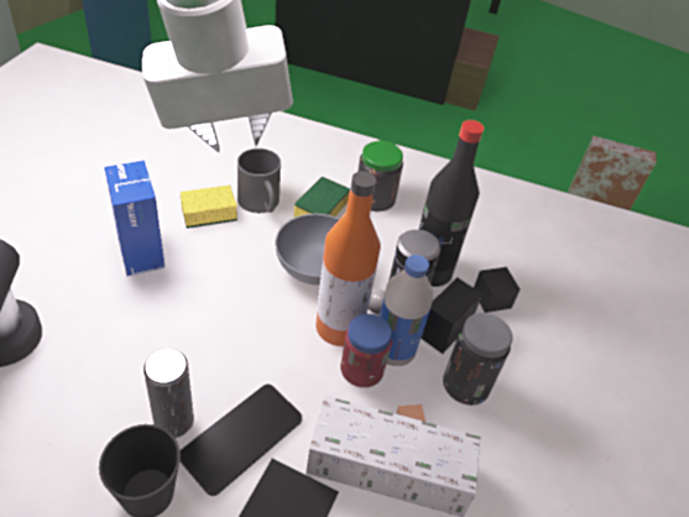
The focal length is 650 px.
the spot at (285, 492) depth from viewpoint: 83 cm
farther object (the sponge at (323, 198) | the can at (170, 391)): The sponge
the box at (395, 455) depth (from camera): 81 cm
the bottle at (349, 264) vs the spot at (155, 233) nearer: The bottle at (349, 264)
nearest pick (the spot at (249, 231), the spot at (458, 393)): The spot at (458, 393)
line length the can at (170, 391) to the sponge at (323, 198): 50 cm
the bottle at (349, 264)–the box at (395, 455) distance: 24 cm
